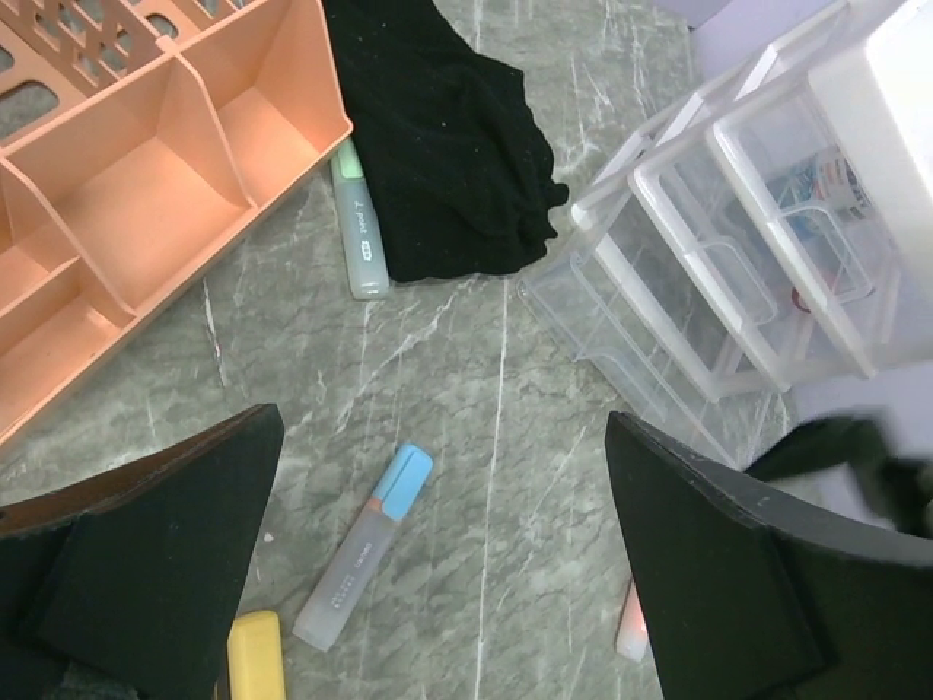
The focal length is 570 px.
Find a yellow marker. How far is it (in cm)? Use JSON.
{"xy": [254, 645], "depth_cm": 26.6}
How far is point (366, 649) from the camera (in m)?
0.311
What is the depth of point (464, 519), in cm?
36.3
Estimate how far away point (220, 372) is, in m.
0.299
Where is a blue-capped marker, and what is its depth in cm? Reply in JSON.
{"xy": [325, 613], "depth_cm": 28.9}
